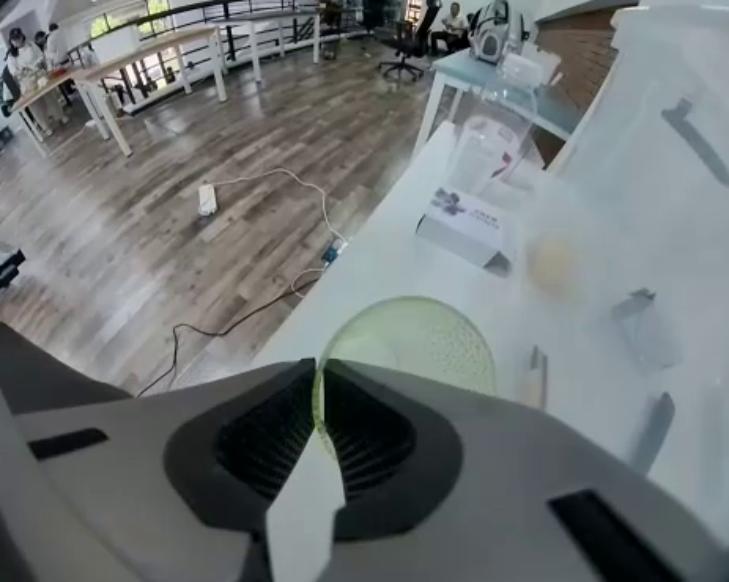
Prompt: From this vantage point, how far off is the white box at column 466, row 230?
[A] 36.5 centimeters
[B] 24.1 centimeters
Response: B

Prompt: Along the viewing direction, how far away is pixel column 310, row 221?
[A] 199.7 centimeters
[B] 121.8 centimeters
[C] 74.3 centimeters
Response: B

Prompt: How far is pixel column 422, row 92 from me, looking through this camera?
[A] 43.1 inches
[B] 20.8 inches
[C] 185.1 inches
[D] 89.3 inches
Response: D

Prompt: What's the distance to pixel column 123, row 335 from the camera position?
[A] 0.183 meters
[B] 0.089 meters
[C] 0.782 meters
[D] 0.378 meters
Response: C

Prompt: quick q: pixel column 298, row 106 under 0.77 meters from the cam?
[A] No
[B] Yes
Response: A

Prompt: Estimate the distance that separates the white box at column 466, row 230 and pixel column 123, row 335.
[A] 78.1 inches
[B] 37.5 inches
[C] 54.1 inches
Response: C

